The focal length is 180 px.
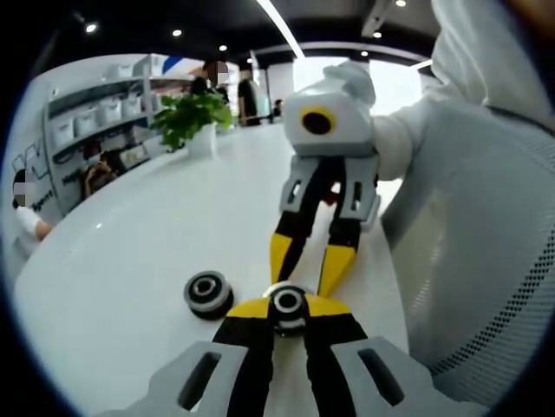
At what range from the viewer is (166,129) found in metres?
0.58

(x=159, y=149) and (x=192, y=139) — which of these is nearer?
(x=192, y=139)

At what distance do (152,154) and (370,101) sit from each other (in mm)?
1350

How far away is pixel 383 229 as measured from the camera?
22.0cm

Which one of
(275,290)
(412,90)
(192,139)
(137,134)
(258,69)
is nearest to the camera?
(275,290)

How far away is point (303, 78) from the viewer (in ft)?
12.82

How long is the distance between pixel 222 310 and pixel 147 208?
1.050ft

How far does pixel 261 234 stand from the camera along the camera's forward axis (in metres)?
0.22

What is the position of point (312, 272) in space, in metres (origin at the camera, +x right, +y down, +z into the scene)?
(0.027, 0.055, 0.165)

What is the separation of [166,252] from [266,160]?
0.38 meters

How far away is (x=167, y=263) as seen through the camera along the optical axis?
0.18 m

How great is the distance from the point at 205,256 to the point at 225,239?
0.04 meters

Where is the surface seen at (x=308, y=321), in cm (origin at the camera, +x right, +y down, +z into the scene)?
(1.2, 5.4, 8.0)

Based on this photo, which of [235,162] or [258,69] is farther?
[258,69]

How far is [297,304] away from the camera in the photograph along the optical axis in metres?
0.11

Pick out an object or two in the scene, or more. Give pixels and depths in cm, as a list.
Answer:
- wheel (288, 304): 11.7 cm
- potted plant (192, 117): 56.9 cm

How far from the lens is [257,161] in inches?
20.11

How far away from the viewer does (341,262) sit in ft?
0.41
